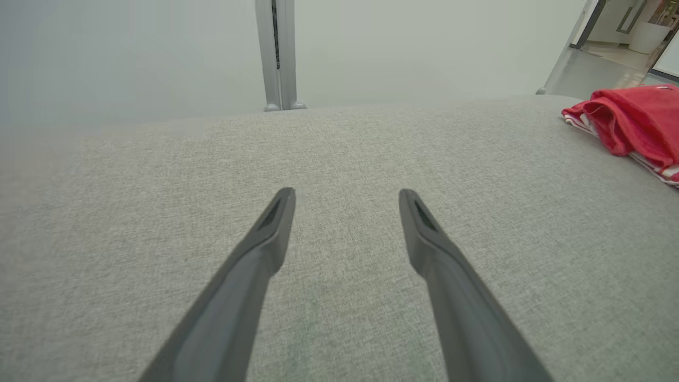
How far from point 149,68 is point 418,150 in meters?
0.568

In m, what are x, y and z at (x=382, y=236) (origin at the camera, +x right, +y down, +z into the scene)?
(0.029, 0.037, 0.176)

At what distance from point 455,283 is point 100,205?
0.235 m

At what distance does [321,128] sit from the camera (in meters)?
0.295

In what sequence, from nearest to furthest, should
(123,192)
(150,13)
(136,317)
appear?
1. (136,317)
2. (123,192)
3. (150,13)

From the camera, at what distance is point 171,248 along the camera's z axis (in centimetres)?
15.9

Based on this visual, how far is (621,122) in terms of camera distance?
28.7 cm

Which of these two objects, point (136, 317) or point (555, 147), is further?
point (555, 147)

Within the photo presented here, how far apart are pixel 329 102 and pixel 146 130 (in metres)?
0.487

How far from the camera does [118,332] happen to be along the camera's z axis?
122 millimetres

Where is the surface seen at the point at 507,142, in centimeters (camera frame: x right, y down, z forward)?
(19.3, -4.5, 29.3)

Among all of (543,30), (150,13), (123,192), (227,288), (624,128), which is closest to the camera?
(227,288)

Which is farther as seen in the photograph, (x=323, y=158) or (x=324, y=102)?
(x=324, y=102)

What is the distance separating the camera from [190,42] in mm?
516

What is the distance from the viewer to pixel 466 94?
855mm

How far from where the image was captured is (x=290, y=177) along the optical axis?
218 mm

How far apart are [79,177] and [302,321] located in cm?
22.3

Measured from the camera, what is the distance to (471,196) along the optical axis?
0.214m

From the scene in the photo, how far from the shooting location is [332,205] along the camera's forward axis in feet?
0.642

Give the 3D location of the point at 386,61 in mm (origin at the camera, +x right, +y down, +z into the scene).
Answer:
(128, -321, 689)

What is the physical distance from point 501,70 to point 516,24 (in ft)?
0.455

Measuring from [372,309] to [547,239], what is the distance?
0.475ft

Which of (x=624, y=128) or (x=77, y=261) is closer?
(x=77, y=261)
